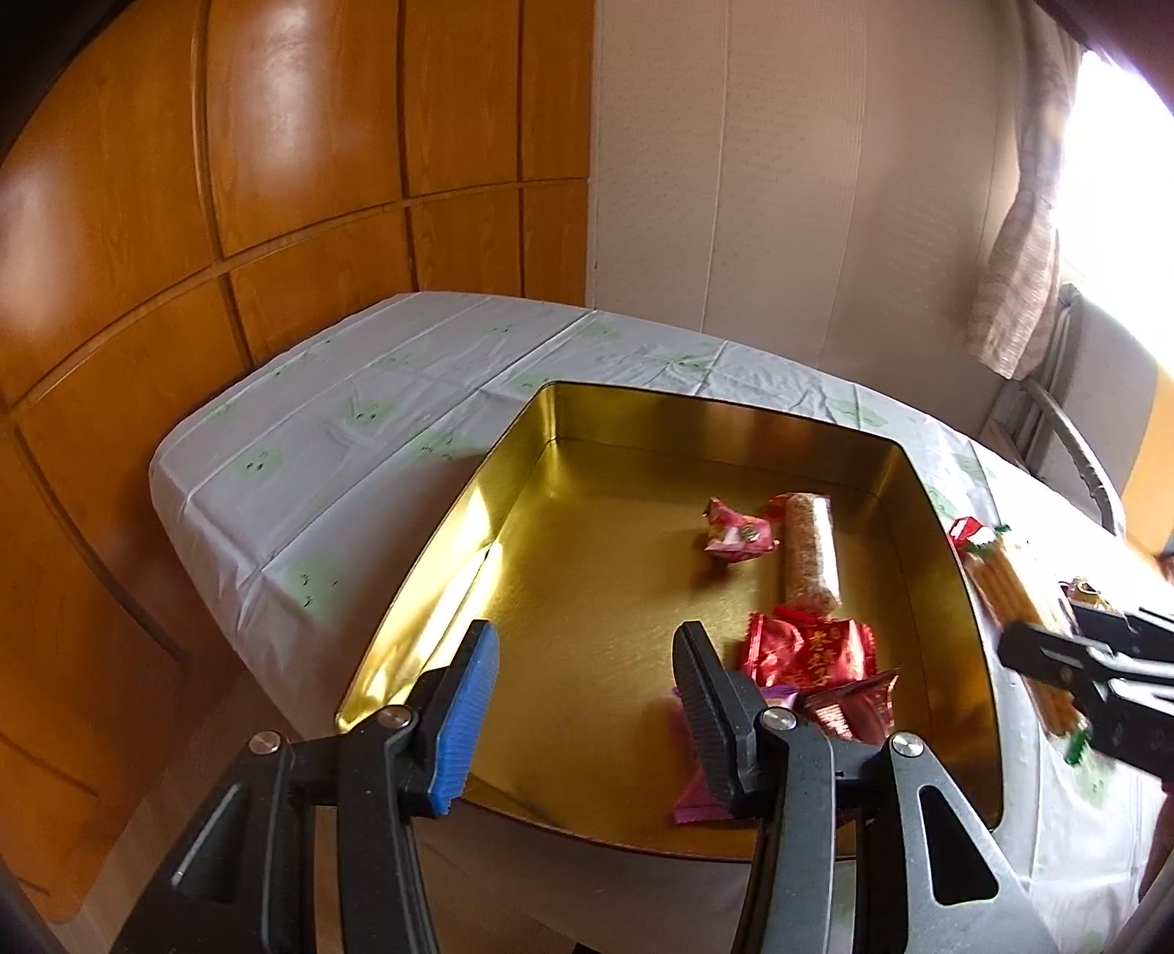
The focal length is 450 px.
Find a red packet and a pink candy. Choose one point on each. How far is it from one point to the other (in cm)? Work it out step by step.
Red packet: pixel (808, 650), depth ≈ 19.7 cm
Pink candy: pixel (738, 533), depth ≈ 23.7 cm
Gap in the image plane ≈ 6.3 cm
Depth gap = 23.7 - 19.7 = 4.0 cm
Straight-line distance = √(gap in the image plane² + depth gap²) = √(6.3² + 4.0²) = 7.5 cm
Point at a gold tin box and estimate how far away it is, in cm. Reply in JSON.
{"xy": [456, 536], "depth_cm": 22.9}
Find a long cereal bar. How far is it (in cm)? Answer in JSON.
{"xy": [811, 555], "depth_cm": 23.1}
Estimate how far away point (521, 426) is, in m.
0.288
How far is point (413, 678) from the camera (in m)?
0.197
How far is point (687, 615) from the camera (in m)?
0.235
